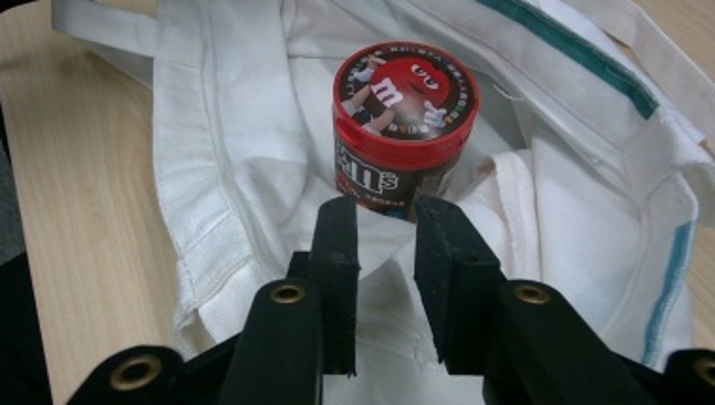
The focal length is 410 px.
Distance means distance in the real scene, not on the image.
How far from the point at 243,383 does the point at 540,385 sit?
1.57 inches

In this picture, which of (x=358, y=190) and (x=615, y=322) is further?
(x=358, y=190)

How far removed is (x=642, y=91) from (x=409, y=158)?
9.7 centimetres

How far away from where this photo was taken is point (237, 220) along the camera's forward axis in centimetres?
18.6

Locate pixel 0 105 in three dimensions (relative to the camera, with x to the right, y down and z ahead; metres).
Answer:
(-0.251, -0.069, 0.284)

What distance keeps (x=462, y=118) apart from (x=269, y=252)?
3.98 inches

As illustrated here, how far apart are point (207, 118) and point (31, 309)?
174 mm

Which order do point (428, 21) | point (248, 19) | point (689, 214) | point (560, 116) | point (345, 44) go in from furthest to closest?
point (345, 44)
point (248, 19)
point (428, 21)
point (560, 116)
point (689, 214)

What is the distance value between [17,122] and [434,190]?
27.1 cm

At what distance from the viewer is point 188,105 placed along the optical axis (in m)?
0.233

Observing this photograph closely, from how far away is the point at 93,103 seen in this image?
0.273 metres

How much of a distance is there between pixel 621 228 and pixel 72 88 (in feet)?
1.115

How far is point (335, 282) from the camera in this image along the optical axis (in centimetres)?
7.8

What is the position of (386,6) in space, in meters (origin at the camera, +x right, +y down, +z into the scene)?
(0.018, -0.120, 0.253)

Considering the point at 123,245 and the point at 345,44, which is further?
the point at 345,44

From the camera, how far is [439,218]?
0.095 m

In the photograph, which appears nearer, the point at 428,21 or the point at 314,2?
the point at 428,21

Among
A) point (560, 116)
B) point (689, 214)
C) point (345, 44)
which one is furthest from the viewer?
point (345, 44)

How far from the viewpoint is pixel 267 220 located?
190 mm

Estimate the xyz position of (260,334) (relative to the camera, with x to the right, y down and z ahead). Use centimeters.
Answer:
(-1.5, 2.0, 6.1)

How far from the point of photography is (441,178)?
192 millimetres

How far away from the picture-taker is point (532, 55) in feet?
0.611

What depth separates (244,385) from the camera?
5.2 centimetres
